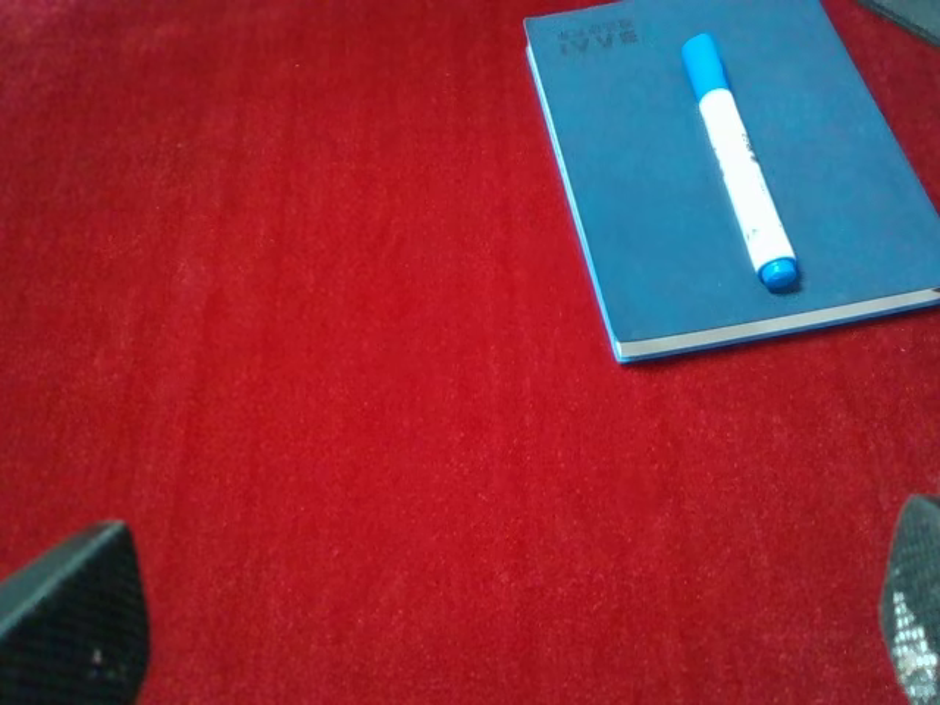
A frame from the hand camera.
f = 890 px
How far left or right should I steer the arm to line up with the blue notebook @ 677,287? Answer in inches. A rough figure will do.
3 in right, more or less.
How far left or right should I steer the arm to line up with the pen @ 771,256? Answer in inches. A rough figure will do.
5 in right, more or less.
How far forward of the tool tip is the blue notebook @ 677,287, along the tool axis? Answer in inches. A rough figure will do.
Approximately 10 in.
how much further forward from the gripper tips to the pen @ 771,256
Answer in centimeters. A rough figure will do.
Close to 26 cm.
